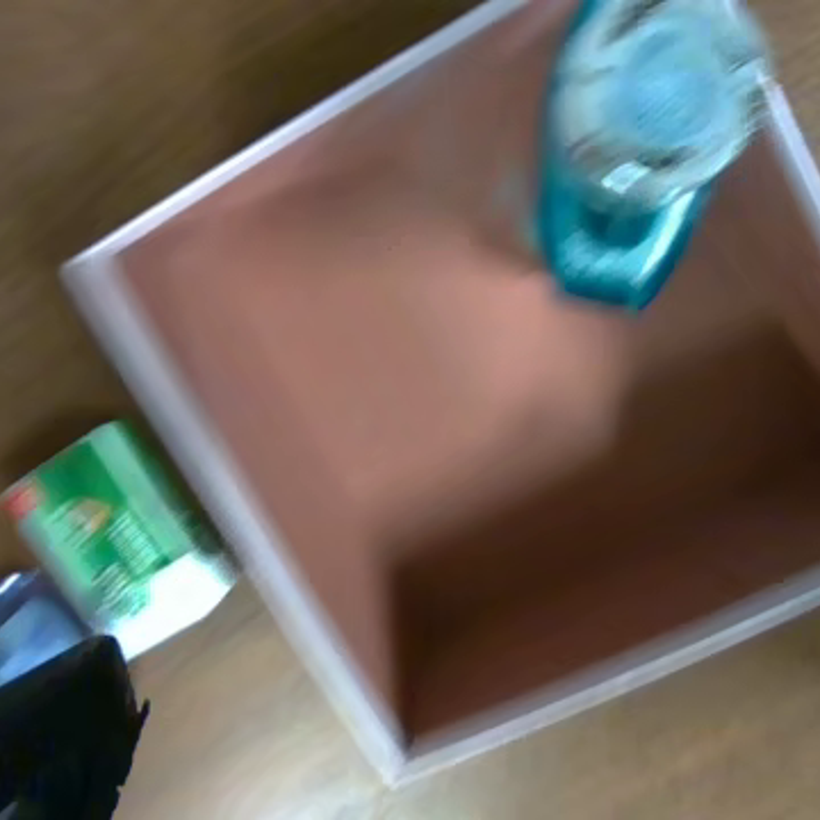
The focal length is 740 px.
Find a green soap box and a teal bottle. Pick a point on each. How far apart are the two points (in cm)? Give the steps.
Green soap box: pixel (115, 534), depth ≈ 29.9 cm
Teal bottle: pixel (652, 112), depth ≈ 11.0 cm
Difference in the image plane ≈ 20.2 cm
Depth difference = 29.9 - 11.0 = 18.9 cm
Total distance = √(difference in the image plane² + depth difference²) = √(20.2² + 18.9²) = 27.7 cm
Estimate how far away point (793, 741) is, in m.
0.33
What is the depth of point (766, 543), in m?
0.25
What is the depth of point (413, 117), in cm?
27.6
